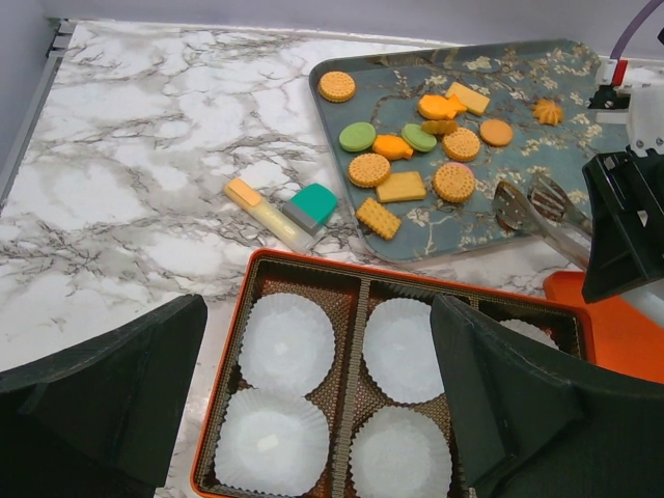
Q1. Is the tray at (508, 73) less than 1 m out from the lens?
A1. Yep

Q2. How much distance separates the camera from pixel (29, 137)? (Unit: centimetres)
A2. 47.1 cm

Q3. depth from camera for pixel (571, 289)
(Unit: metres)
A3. 0.443 m

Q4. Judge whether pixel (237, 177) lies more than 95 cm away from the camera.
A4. Nope

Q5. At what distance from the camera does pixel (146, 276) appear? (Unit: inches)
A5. 15.9 in

